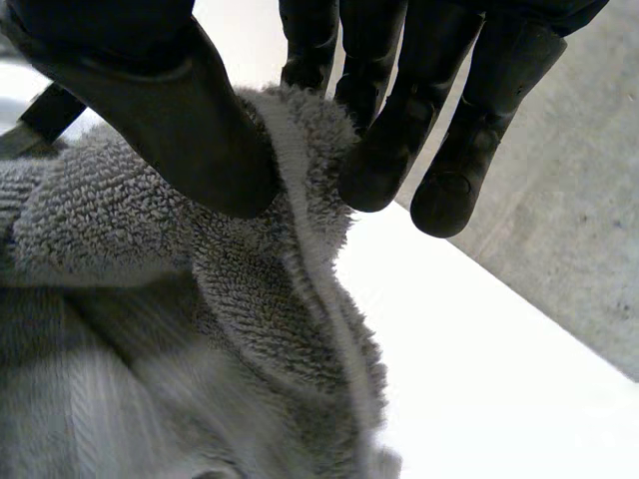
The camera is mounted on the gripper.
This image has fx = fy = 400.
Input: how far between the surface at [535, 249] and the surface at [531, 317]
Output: Roughly 111 mm.
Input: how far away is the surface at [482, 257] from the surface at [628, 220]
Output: Roughly 210 mm in a straight line.
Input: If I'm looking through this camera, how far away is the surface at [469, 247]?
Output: The surface at [469, 247] sits about 694 mm away.
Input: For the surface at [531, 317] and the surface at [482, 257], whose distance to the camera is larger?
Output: The surface at [482, 257] is more distant.
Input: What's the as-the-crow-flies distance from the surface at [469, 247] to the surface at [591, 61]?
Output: It comes to 328 mm.
